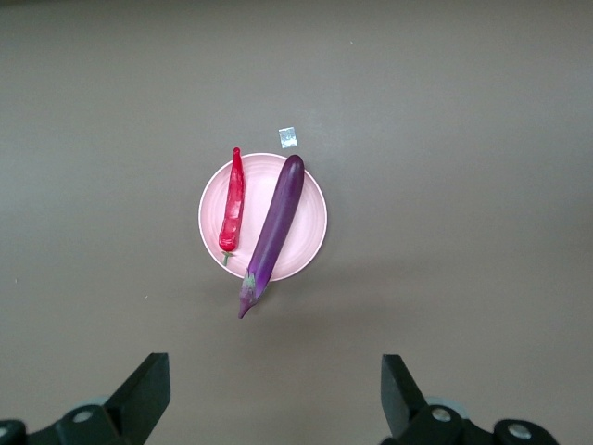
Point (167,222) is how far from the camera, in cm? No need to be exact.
58 cm
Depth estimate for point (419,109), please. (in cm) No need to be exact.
55 cm
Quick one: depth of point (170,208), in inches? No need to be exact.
23 in
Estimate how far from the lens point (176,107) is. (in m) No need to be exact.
0.56 m
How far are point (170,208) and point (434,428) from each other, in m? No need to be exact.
0.55 m
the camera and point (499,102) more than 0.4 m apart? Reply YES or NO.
YES
